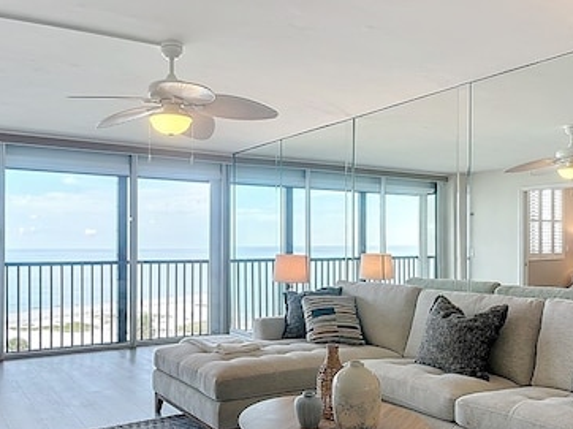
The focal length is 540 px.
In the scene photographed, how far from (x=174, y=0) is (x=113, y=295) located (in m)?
4.26

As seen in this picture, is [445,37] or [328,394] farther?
[445,37]

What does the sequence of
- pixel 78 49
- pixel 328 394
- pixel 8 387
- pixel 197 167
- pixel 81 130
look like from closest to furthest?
pixel 328 394 → pixel 78 49 → pixel 8 387 → pixel 81 130 → pixel 197 167

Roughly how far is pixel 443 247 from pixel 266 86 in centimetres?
234

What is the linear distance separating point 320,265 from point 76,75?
3.53 m

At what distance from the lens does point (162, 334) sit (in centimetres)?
639

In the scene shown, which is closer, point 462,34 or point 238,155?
point 462,34

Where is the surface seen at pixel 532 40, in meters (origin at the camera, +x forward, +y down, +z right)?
(3.35, -1.00, 1.40)

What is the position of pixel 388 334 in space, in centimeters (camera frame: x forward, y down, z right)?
(396, 88, 72)

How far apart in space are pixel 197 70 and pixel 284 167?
2987mm

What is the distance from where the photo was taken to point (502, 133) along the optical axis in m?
4.69

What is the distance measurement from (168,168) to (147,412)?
3395mm

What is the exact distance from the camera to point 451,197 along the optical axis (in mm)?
5062

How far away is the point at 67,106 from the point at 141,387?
95.8 inches

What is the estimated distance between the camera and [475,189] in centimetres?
479

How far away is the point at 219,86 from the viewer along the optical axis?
159 inches

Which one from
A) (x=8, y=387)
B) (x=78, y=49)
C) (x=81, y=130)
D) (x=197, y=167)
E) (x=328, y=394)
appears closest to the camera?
(x=328, y=394)

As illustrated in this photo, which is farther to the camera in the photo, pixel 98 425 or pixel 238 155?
pixel 238 155

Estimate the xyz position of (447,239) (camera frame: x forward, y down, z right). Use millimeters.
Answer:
(5164, 244, 1459)

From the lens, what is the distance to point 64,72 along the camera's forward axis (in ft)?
11.7

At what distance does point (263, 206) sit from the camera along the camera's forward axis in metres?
6.69

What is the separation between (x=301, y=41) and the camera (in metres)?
3.20

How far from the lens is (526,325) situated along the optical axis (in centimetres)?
320
